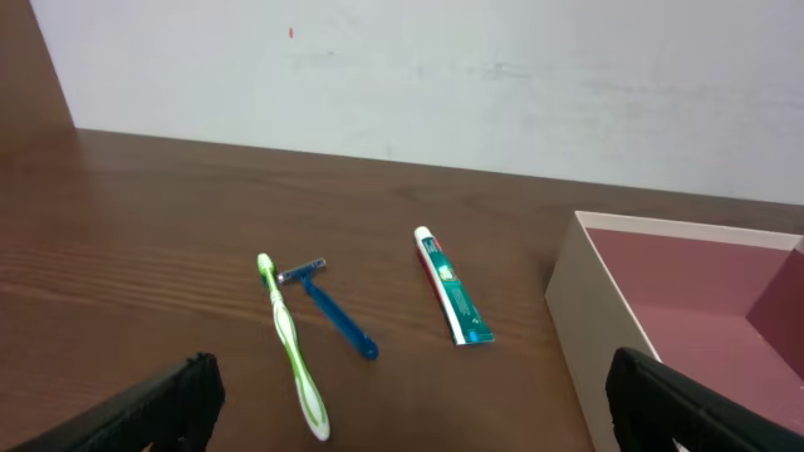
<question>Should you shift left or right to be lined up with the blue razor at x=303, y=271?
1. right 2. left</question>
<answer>2</answer>
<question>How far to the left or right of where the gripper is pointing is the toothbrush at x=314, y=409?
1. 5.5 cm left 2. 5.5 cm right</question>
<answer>1</answer>
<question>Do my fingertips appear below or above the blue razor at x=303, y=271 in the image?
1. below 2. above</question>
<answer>1</answer>
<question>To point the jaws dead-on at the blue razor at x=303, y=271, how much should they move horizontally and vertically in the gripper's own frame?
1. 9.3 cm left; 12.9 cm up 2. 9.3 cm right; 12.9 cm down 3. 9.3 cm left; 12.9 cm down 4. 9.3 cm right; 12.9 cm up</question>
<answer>3</answer>
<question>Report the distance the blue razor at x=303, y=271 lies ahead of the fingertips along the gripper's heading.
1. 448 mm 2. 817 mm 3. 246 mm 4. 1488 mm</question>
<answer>3</answer>
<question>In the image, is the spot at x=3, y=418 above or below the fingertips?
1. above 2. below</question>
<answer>2</answer>
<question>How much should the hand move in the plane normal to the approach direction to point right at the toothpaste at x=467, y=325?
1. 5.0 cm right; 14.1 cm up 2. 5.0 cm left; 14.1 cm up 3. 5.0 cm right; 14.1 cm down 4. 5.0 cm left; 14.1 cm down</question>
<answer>3</answer>
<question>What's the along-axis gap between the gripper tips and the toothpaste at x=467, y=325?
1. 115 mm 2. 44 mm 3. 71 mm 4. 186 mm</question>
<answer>4</answer>
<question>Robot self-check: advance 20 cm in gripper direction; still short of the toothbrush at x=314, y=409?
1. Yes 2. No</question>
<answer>2</answer>
